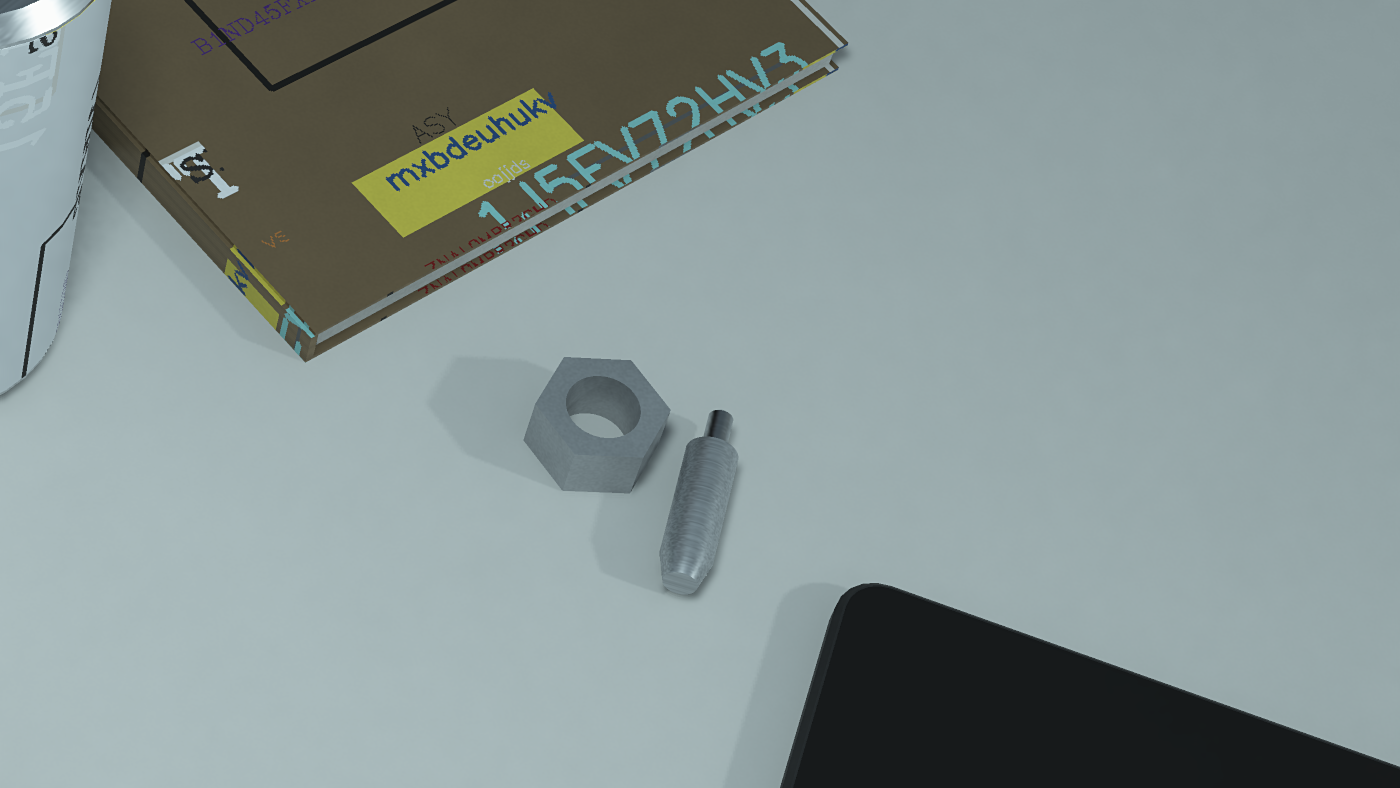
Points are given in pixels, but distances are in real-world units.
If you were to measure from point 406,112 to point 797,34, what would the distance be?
0.10m

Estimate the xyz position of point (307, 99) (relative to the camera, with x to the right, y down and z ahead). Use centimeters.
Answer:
(-8.7, -6.5, 84.6)

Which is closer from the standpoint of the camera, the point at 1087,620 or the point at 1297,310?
the point at 1087,620

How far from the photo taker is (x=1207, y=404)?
2.842ft

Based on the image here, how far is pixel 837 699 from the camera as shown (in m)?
0.78

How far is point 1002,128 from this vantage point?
2.964 feet

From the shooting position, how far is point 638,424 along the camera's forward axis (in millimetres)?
808

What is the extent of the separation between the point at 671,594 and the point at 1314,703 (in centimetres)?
14.3

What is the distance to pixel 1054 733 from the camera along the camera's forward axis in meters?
0.79

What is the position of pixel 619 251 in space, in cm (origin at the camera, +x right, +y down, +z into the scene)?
(-1.8, -3.2, 85.4)

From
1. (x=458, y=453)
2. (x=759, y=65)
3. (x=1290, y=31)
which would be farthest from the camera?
(x=1290, y=31)

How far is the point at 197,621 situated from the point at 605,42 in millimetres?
184

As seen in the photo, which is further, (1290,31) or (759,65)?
(1290,31)

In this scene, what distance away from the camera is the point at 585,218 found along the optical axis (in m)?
0.86

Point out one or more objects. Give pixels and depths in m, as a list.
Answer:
- plug (699, 506): 0.801 m

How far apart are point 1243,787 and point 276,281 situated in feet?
0.76

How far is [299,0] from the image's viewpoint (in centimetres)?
86.3

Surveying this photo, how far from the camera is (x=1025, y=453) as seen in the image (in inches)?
33.29
